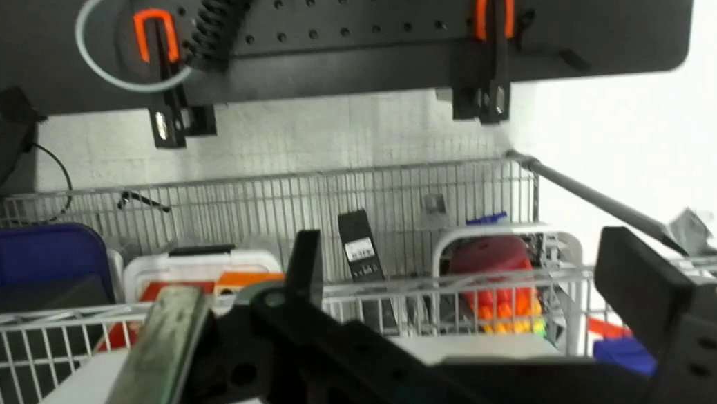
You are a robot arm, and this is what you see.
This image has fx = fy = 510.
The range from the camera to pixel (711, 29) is 95.4 centimetres.
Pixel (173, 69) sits 38.0 centimetres from the camera.
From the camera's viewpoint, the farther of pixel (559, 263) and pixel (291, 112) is pixel (291, 112).
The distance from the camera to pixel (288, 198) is 100.8 centimetres.
